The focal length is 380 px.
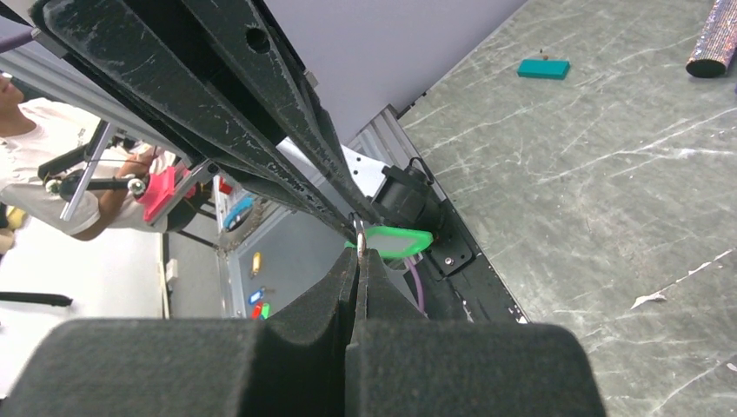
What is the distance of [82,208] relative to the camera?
1.22 meters

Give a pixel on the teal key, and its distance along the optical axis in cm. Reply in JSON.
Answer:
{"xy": [543, 68], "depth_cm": 59.1}

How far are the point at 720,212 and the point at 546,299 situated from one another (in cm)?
20.4

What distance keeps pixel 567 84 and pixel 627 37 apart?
0.10 m

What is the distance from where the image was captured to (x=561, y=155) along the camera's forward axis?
532mm

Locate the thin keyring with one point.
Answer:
(358, 228)

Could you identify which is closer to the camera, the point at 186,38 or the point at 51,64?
the point at 186,38

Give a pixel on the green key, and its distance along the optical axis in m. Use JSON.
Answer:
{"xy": [395, 240], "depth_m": 0.173}

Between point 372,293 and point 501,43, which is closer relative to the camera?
point 372,293

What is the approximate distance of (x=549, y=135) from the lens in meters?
0.55

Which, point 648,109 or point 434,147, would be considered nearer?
point 648,109

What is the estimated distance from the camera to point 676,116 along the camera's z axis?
46.2 cm

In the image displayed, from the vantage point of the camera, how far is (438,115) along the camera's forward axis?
0.71 metres

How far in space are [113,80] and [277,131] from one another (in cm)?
6.0

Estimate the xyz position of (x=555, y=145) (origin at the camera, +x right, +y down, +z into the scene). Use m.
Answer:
(0.261, -0.088, 0.542)

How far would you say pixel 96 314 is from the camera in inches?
88.90

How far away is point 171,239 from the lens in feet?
10.08

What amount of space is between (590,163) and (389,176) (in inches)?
10.63

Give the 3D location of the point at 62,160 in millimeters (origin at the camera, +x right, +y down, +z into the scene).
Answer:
(-883, -131, 1052)

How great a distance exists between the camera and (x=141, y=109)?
0.494 feet
